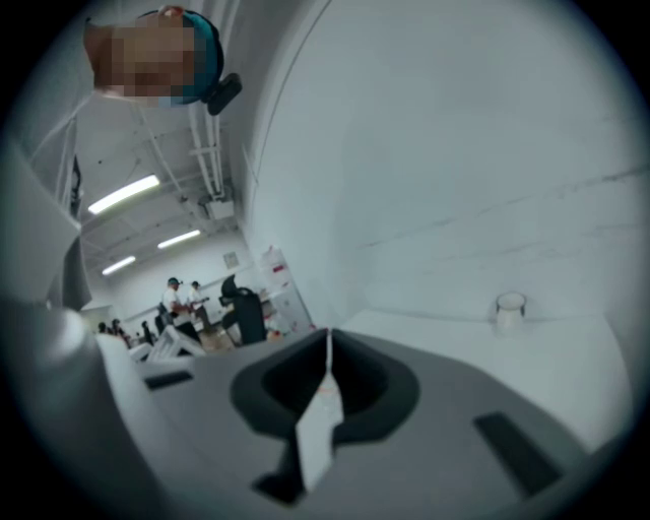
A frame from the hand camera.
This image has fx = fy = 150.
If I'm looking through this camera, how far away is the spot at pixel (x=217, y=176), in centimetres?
It's 192.8 centimetres away.

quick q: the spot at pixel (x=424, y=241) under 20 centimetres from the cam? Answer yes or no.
No

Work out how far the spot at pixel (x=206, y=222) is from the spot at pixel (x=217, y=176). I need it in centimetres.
The distance is about 298.9 centimetres.

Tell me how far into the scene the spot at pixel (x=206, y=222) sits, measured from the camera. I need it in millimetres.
4051 millimetres, roughly.

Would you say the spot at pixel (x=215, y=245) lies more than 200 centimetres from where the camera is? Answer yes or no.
Yes

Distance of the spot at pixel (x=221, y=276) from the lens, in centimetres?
Around 490.6 centimetres.

